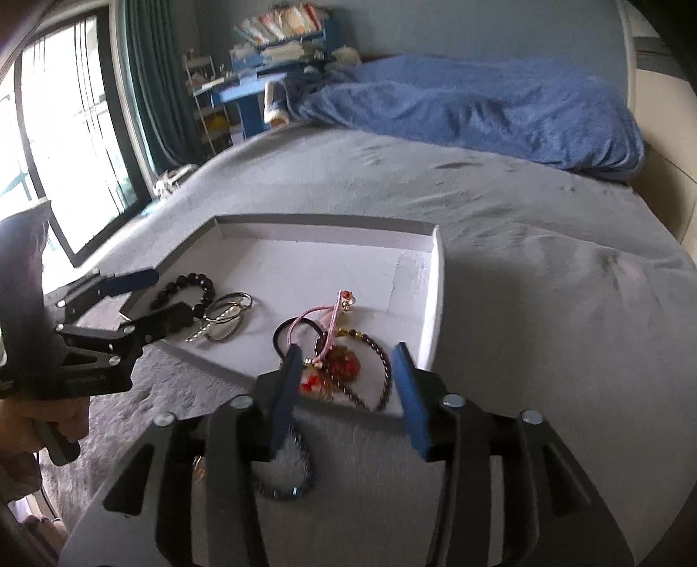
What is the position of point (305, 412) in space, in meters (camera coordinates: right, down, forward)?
(-0.026, 0.084, 0.164)

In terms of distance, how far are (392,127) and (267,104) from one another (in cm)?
50.1

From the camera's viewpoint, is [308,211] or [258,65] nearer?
[308,211]

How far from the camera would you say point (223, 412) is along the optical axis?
0.220ft

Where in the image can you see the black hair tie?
[301, 336]

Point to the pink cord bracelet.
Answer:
(323, 319)

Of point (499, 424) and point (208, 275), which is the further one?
point (208, 275)

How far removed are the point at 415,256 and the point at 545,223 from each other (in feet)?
0.784

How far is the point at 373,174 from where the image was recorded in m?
0.466

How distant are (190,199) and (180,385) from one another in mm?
453

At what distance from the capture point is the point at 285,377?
91 millimetres

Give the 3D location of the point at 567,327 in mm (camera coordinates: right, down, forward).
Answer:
(202, 37, 179)

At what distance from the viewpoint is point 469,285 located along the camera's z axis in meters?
0.236

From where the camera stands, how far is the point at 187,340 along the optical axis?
0.217 meters

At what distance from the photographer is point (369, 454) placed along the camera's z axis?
0.140 m

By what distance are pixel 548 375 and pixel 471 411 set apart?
149mm

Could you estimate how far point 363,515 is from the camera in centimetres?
11.0

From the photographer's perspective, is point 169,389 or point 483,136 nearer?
point 169,389

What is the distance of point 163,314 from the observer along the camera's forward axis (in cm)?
14.1
